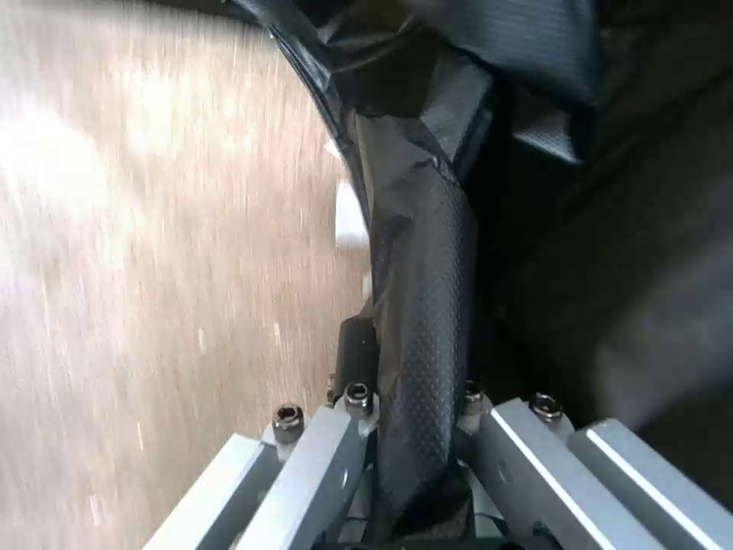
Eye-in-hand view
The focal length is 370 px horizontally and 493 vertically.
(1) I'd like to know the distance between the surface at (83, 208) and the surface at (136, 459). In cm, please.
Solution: 19.8cm.
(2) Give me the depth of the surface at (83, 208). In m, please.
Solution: 0.368m.
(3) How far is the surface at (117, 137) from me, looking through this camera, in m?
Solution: 0.397m.
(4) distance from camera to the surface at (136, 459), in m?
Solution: 0.312m.
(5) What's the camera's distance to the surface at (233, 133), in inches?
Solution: 16.6in.
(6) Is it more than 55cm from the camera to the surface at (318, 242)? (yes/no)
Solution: No.
